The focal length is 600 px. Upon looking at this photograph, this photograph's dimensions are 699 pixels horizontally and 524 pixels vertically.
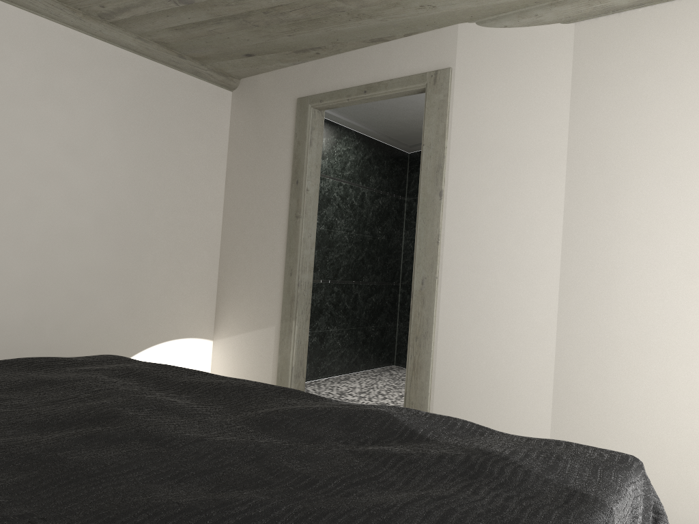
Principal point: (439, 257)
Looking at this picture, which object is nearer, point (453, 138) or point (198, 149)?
point (453, 138)

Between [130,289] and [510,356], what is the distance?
291 cm

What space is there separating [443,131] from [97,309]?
2.75 metres

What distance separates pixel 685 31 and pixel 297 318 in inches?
125

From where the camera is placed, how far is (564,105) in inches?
133

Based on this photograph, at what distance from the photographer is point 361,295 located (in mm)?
7075

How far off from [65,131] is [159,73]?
2.95 ft

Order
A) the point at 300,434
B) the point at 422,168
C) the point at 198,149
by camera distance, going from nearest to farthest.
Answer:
the point at 300,434, the point at 422,168, the point at 198,149

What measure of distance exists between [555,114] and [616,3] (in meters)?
0.64

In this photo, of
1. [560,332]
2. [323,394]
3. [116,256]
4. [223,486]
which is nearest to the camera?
[223,486]

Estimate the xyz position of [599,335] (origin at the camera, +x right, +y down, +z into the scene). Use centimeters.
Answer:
(85, 41, 317)

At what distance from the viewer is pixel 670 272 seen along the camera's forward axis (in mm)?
2971

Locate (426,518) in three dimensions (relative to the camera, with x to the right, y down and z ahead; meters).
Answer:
(-0.02, 0.44, 1.01)

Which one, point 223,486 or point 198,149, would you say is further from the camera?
point 198,149

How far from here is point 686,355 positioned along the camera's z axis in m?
2.90

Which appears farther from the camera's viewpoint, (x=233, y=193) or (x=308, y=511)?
(x=233, y=193)

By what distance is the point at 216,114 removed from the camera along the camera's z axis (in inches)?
200

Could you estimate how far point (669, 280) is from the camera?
2.97m

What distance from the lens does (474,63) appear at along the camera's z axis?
3659 mm

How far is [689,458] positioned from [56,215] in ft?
13.4

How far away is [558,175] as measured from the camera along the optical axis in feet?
11.1

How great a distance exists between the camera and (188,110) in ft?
15.8

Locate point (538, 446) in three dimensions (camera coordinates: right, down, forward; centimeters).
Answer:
(26, 49, 154)
